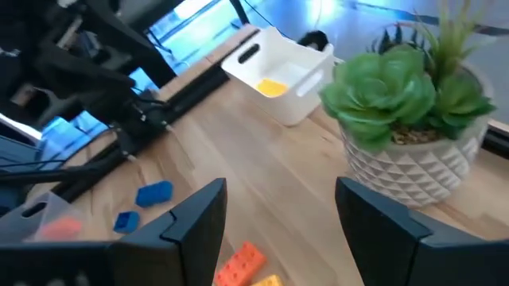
Please give the horizontal and the vertical move that line up the jaws with the blue block seen at x=156, y=193. Report lengths in centimeters. Leave out the unit. Count right and down as positive.

[-19.6, 19.1]

Along the approach direction, how far is the blue block seen at x=156, y=193 past the fingertips in centimeters? Leave out the unit.

30.6

